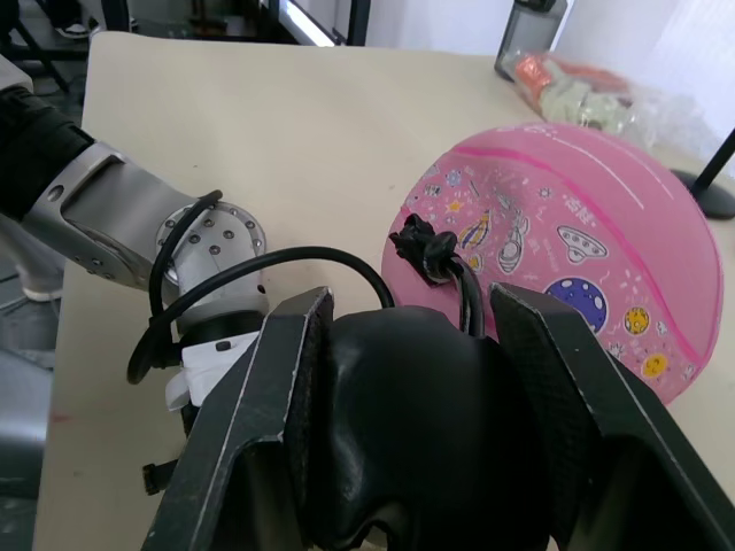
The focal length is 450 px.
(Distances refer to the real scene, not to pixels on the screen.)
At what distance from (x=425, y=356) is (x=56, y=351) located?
28.0cm

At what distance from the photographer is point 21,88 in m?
0.222

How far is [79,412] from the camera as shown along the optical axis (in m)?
0.245

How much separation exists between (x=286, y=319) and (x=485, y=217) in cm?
15.5

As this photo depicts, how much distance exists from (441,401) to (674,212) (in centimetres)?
18.3

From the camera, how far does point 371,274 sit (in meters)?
0.215

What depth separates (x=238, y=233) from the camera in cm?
24.5

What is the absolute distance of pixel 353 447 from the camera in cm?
6.6

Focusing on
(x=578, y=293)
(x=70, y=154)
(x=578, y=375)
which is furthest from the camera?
(x=70, y=154)

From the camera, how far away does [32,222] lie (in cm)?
22.7

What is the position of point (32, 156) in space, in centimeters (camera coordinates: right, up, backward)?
(-16.6, 5.6, -21.7)

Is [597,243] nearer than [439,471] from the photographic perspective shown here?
No

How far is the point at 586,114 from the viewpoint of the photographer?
61.8 cm

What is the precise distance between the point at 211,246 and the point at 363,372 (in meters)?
0.184

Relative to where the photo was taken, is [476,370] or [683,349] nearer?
[476,370]

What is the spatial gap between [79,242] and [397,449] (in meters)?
0.236

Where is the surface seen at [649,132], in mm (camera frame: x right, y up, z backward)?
(368, 182, -582)

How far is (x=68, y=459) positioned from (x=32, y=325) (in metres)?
1.066

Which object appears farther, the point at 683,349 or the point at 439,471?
the point at 683,349

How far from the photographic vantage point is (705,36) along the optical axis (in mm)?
711

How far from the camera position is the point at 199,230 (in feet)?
0.779

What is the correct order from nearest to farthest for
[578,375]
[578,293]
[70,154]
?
[578,375] → [578,293] → [70,154]

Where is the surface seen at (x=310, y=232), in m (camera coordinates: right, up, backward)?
(-0.051, 0.034, -0.392)
